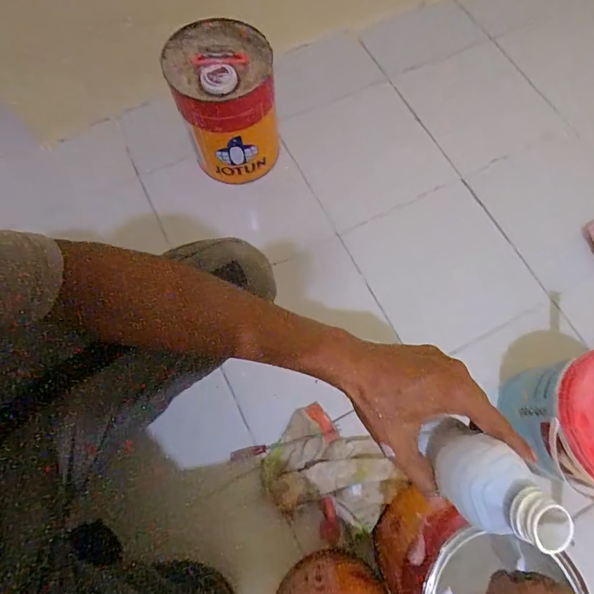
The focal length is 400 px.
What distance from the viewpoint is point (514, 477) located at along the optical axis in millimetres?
282

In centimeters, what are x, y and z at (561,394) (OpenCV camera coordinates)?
(35.8, 13.1, 53.1)

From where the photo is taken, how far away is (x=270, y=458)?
0.679 meters

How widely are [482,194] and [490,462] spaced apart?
0.888 m

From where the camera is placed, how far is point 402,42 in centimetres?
87.7

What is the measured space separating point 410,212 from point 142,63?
60.9cm

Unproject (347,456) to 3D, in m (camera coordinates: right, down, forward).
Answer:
(0.083, 0.254, 0.658)

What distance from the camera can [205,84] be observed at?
614 millimetres

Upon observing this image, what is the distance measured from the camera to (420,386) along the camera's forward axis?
0.315m

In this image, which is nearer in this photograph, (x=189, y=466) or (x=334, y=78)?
(x=189, y=466)

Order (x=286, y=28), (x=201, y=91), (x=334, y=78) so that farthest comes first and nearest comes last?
1. (x=334, y=78)
2. (x=286, y=28)
3. (x=201, y=91)

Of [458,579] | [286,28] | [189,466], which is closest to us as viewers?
[458,579]

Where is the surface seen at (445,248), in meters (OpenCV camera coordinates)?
(0.328, -0.108, 0.850)

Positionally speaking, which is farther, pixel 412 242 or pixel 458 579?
pixel 412 242

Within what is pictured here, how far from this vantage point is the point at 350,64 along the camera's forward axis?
877mm

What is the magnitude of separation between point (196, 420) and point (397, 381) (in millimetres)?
487

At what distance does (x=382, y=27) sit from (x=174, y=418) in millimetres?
922

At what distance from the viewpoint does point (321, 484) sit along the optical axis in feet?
2.100

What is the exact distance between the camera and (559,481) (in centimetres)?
62.7

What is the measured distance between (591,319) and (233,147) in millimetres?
883

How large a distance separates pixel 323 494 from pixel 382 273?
1.507 ft

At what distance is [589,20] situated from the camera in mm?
694

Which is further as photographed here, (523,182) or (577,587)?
(523,182)
